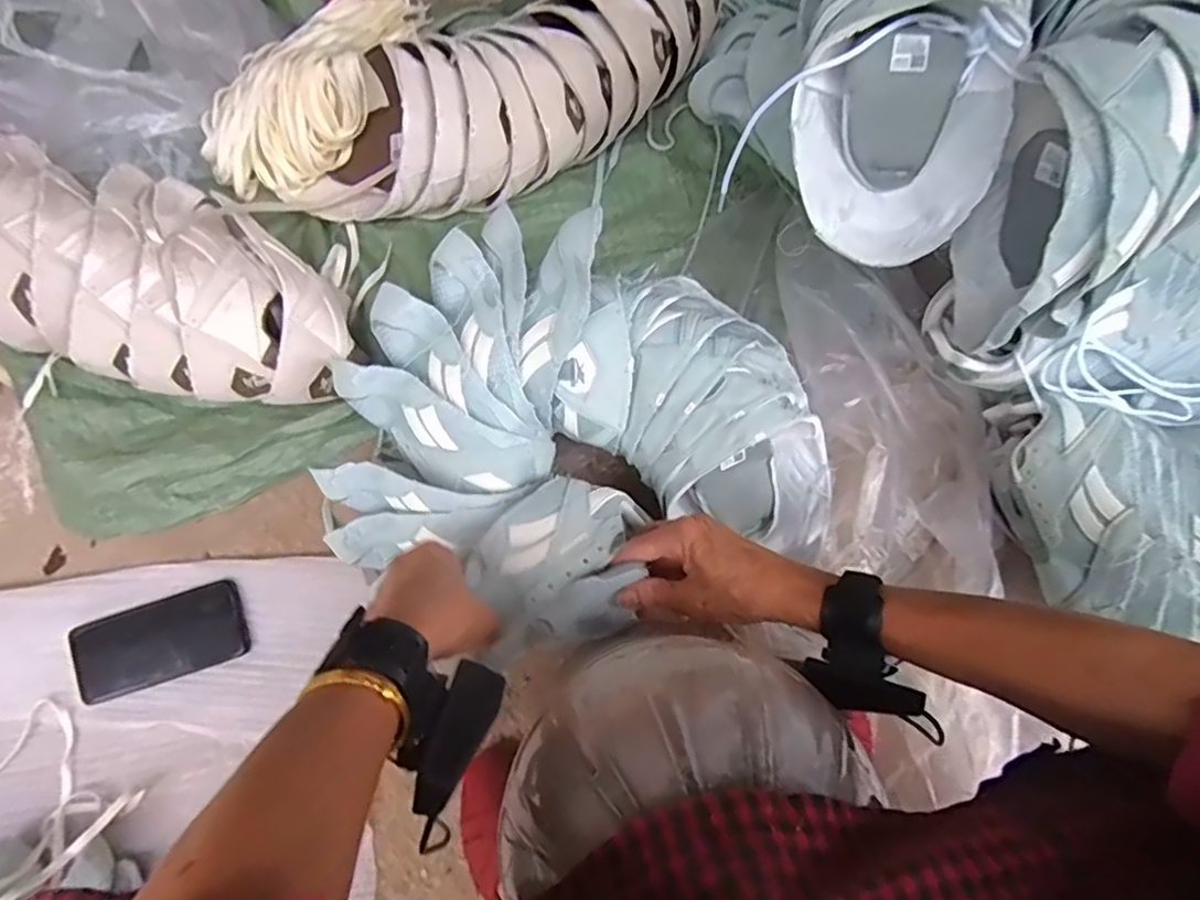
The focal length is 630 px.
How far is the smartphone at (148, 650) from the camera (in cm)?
60.6
